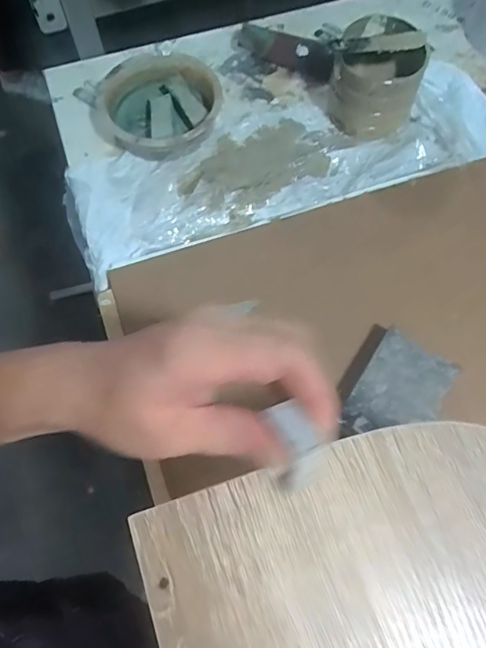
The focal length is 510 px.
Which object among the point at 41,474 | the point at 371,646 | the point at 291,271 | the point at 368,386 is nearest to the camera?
the point at 371,646

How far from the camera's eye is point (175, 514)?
24.1cm

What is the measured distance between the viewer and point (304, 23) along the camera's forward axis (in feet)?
2.102

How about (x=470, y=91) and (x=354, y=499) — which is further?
(x=470, y=91)

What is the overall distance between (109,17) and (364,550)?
1.458 meters

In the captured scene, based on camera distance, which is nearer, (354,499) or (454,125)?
(354,499)

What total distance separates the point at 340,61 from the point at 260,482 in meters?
0.447

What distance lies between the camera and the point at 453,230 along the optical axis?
50.8cm

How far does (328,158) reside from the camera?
54.4cm

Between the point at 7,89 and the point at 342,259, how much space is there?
164.3cm

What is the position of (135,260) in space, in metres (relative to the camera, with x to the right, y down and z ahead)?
(-0.105, -0.061, 0.497)

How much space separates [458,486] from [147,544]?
14.9 cm

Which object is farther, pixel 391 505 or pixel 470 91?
pixel 470 91

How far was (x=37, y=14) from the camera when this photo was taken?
0.918 m

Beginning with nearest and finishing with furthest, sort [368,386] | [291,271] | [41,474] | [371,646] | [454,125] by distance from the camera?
[371,646] → [368,386] → [291,271] → [454,125] → [41,474]

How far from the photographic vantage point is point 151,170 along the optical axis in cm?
54.0

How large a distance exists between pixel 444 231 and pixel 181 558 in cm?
40.7

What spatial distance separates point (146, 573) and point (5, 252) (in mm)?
1421

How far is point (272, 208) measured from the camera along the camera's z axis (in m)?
0.525

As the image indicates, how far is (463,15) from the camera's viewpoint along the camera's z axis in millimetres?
631

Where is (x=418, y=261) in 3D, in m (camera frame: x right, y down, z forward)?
(0.173, -0.062, 0.506)

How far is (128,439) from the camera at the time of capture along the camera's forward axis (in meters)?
0.230

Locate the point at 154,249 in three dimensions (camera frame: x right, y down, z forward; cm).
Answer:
(-8.5, -7.2, 49.6)
